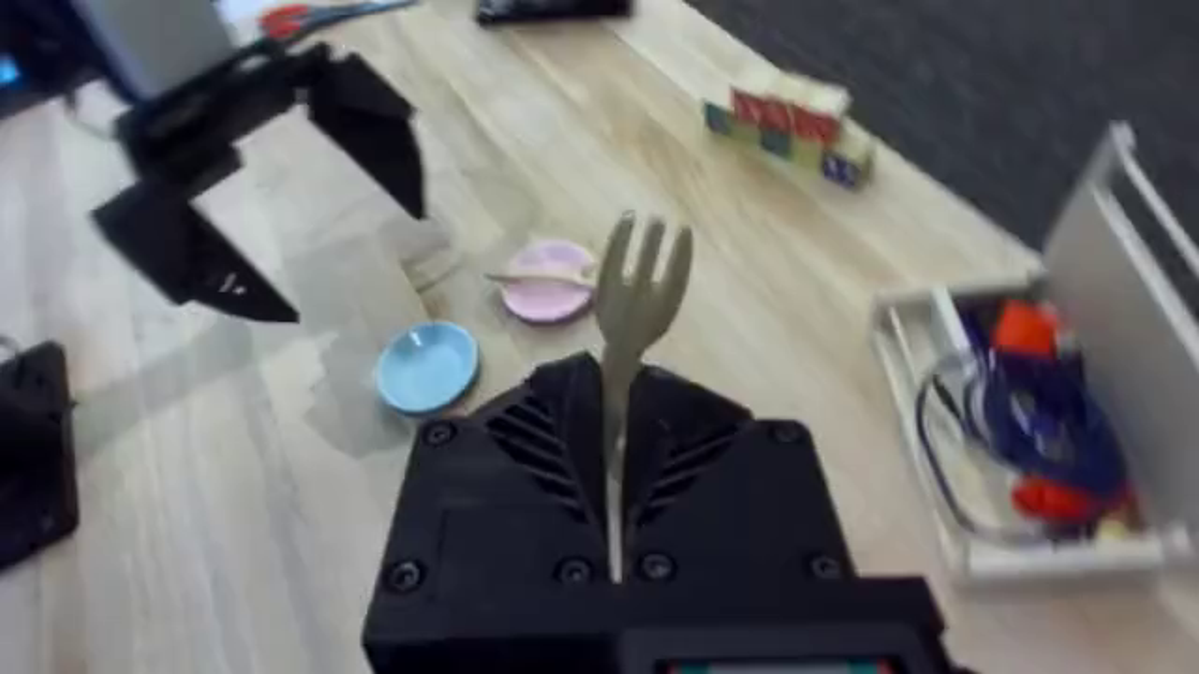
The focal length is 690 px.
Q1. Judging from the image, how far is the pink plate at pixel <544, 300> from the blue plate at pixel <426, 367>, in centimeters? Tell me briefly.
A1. I get 10.5cm.

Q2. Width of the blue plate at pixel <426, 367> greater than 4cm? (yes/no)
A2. yes

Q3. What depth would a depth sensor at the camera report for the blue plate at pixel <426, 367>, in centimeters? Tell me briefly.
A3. 52.6cm, roughly.

